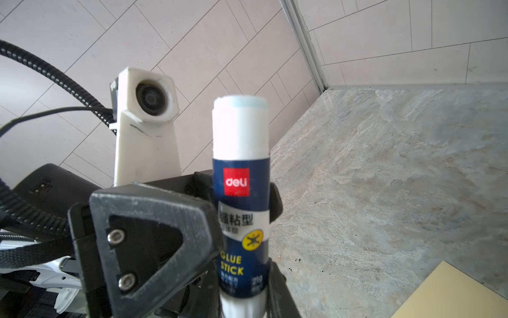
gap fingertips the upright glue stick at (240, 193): 5.4 cm
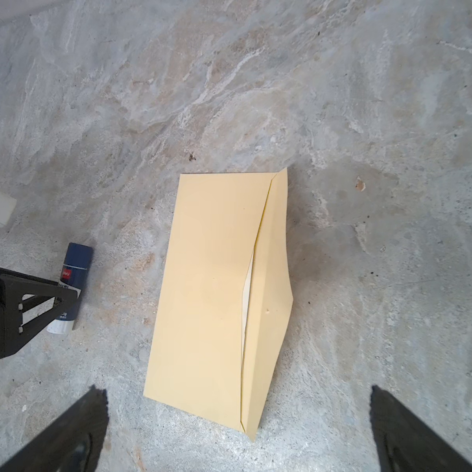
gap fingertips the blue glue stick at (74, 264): 28.3 cm
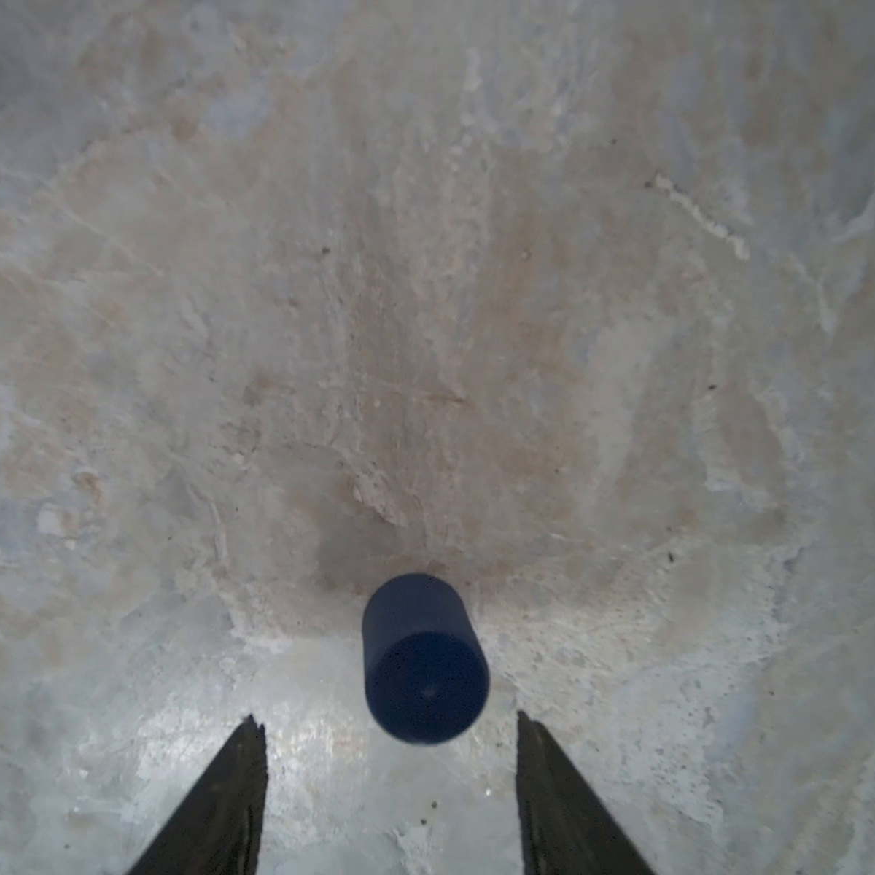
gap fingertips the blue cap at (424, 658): 1.9 cm
